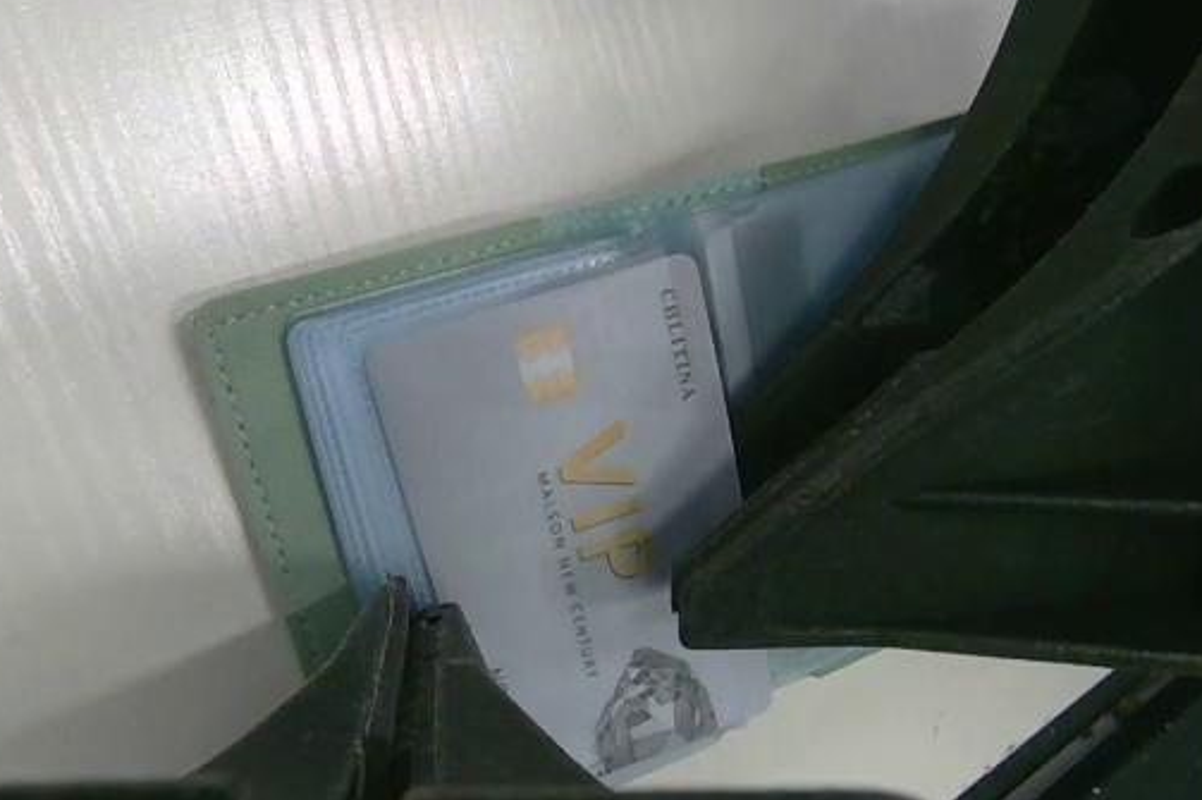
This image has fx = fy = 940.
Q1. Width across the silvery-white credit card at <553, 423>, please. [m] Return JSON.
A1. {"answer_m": 0.054}

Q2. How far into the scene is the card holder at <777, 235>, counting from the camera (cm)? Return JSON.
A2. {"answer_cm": 16.4}

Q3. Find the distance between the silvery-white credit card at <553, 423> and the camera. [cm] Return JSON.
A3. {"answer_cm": 15.0}

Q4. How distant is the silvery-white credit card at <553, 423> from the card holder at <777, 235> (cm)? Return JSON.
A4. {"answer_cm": 5.6}

